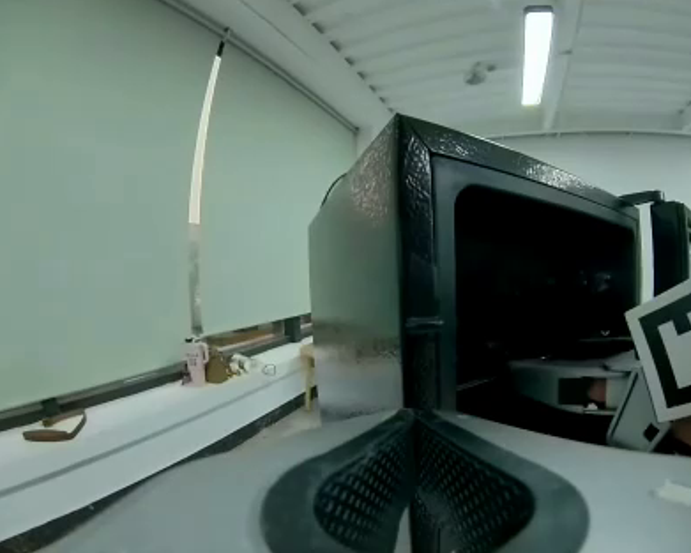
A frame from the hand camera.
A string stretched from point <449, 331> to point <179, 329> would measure 1.68 m.
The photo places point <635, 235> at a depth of 0.21 m.
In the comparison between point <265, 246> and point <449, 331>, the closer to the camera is point <449, 331>.
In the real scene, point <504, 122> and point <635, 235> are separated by 3.54 m, point to point.
